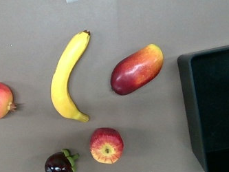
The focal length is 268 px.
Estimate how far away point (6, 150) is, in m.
0.593
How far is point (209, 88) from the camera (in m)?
0.554
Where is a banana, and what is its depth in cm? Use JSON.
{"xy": [60, 78], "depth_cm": 53.5}
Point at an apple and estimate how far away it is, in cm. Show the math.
Position in the image: (105, 146)
Opposite edges: (106, 128), (106, 163)
Span in the image = 163 - 128 = 35 px
Physical span ≈ 6.8 cm
Depth = focal length * physical span / span in the image = 268 * 6.8 / 35 = 52.1 cm
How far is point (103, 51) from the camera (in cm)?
55.4
